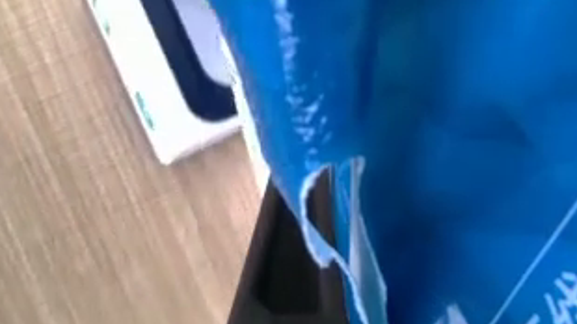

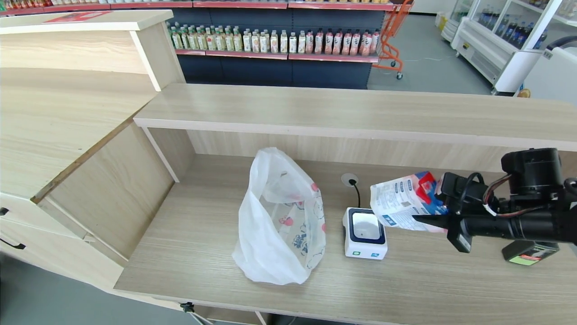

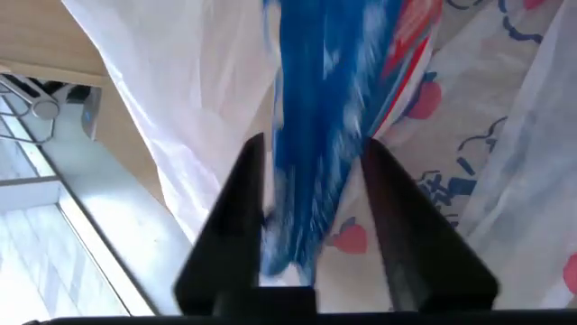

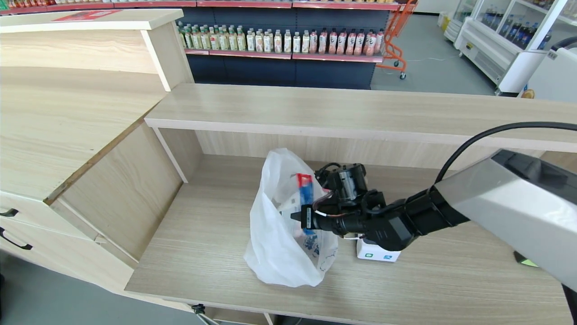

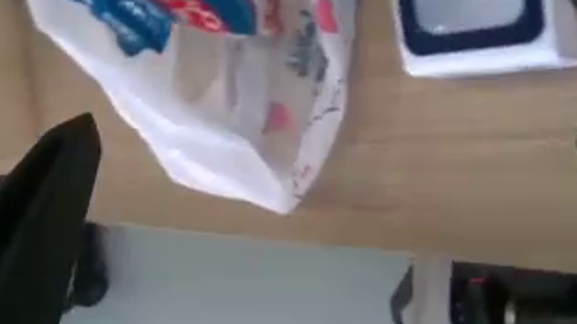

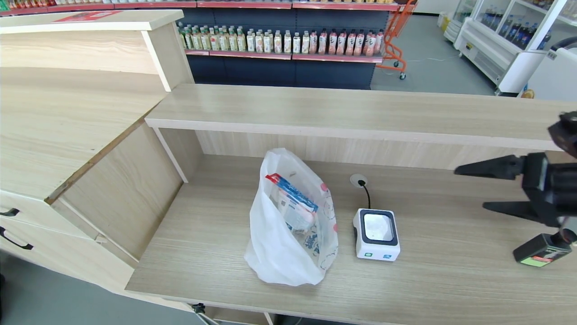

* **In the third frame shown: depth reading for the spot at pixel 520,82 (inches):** 5.2
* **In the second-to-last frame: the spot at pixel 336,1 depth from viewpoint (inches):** 17.1
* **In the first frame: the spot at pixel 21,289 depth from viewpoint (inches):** 10.3
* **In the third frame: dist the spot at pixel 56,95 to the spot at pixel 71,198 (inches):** 37.0
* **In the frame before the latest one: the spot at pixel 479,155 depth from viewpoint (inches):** 15.8
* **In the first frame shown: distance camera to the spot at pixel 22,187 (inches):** 10.4
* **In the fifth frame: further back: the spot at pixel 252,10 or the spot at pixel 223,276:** spot at pixel 223,276
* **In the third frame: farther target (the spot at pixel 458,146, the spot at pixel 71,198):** spot at pixel 71,198
